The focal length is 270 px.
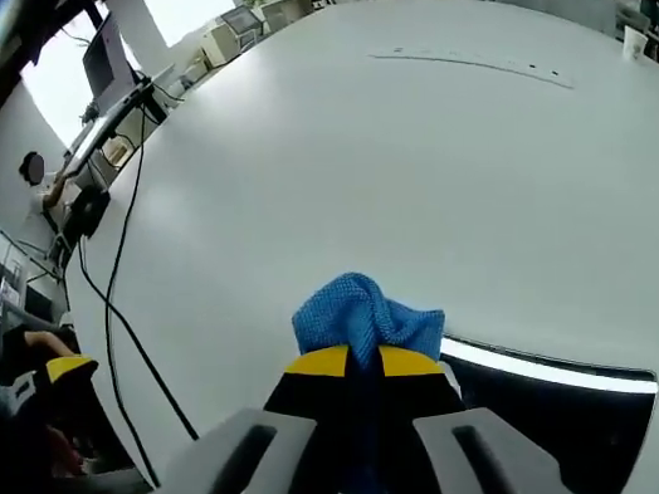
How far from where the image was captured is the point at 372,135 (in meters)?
0.22

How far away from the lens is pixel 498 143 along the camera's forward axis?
17.4 centimetres

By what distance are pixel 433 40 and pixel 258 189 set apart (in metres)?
0.38

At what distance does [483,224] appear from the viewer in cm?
14.8

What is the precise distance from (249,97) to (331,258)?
33.1 centimetres

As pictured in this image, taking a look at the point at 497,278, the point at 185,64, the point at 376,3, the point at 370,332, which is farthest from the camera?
the point at 185,64

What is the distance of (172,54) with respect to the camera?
2.82 meters

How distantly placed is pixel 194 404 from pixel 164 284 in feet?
0.37

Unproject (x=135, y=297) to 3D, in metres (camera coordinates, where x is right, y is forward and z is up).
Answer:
(-0.203, 0.217, -0.055)

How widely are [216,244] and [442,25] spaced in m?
0.55

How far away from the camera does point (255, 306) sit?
0.561ft

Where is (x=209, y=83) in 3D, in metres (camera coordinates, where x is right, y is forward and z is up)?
(-0.309, 0.516, 0.396)

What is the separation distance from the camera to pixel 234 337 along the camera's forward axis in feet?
0.54

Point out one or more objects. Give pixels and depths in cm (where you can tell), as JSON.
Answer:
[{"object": "blue cloth", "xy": [366, 323], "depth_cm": 11.1}, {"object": "mirror", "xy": [561, 407]}]

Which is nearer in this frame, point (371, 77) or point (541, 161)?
point (541, 161)

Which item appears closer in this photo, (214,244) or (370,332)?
(370,332)

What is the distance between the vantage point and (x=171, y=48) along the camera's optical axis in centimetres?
273.7

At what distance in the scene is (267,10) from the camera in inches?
90.57
